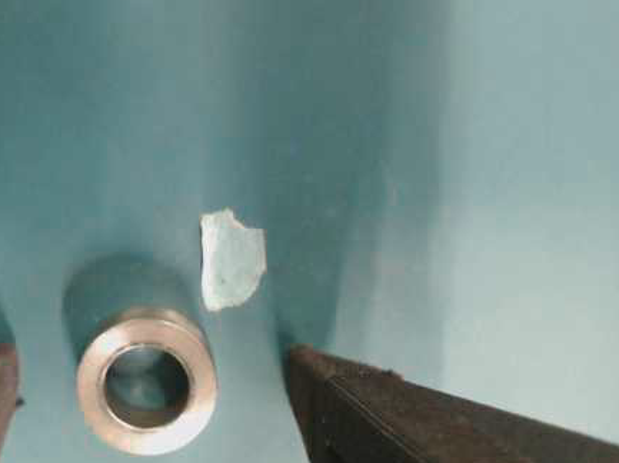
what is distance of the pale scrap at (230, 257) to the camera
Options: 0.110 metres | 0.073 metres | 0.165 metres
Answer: 0.165 metres
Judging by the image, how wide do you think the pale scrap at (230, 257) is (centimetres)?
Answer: 1.2 centimetres.
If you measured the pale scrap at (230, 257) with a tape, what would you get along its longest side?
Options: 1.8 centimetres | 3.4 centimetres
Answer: 1.8 centimetres
